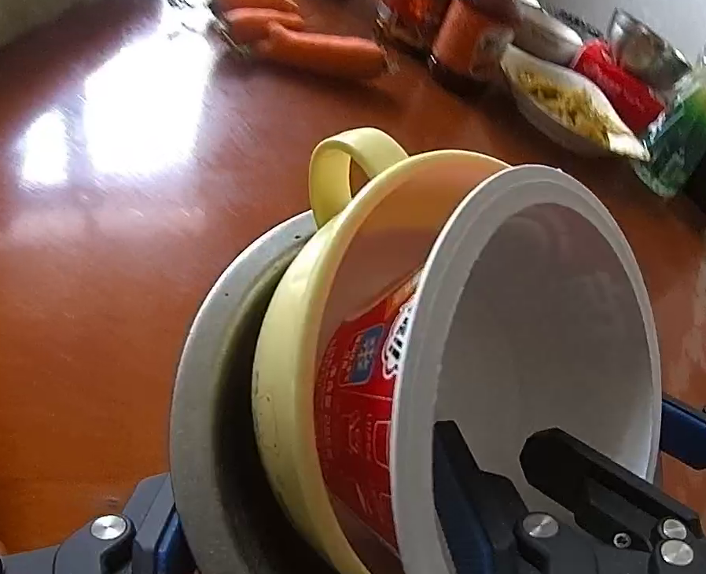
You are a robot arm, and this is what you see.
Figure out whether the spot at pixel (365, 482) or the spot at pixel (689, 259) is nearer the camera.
the spot at pixel (365, 482)
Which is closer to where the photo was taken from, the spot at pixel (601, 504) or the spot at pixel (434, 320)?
the spot at pixel (434, 320)
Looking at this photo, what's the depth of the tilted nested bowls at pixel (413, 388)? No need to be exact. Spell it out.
three inches
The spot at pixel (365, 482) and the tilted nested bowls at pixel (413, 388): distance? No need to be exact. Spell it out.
one inch
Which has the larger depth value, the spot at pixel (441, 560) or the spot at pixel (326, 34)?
the spot at pixel (326, 34)
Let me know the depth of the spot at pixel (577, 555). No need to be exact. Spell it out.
three inches
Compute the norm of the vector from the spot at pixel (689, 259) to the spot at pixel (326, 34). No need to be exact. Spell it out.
sixteen inches
